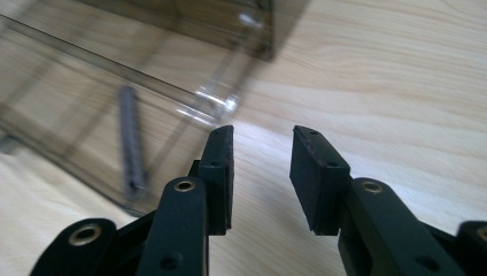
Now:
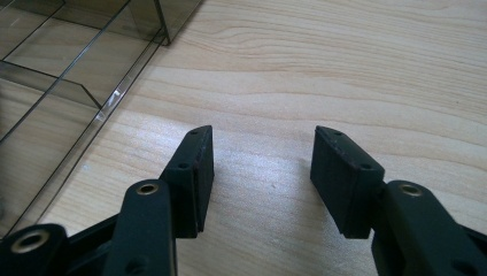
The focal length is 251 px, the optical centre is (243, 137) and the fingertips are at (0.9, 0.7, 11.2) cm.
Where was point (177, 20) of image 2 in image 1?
[277, 35]
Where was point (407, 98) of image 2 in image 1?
out of view
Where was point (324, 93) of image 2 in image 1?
[419, 118]
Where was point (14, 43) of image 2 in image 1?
[140, 52]
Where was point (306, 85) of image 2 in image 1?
[400, 109]
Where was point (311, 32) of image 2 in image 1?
[408, 52]
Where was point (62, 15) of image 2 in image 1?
[177, 28]
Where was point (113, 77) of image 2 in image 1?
[223, 88]
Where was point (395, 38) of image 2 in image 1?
out of view
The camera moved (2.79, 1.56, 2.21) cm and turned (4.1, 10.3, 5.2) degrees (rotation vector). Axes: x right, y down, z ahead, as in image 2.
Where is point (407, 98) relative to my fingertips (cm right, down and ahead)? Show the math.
Match in image 1: out of view, so can't triangulate
Depth by eye: about 13.1 cm
Right of the camera: about 8.7 cm
Down from the camera: about -2.1 cm
Offset = (right, down, depth) - fingertips = (8.7, -2.1, 13.1) - (0.9, 0.7, 11.2) = (7.8, -2.8, 1.9) cm
Between the fingers? no
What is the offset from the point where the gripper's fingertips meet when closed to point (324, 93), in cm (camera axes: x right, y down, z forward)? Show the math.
Match in image 1: (419, 118)
Lens distortion: small
With the camera's turn undone = (419, 118) rotated by (-4.1, -10.3, -5.2) degrees = (357, 125)
Shift in x = 357 - 324 = 33 px
Pixels from centre = 357 - 243 = 114 px
Depth = (focal length * move right - pixels from centre * move ahead) / shift = (251 * 2.79 - 114 * 2.21) / 33 = (700.29 - 251.94) / 33 = 448.35 / 33 = 13.6 cm
Right of the camera = (x - centre x) * depth / focal length = (324 - 243) * 13.6 / 251 = 4.4 cm
Down from the camera = (y - centre y) * depth / focal length = (93 - 137) * 13.6 / 251 = -2.4 cm
Offset = (right, down, depth) - fingertips = (4.4, -2.4, 13.6) - (0.9, 0.7, 11.2) = (3.5, -3.1, 2.4) cm
Between the fingers? no
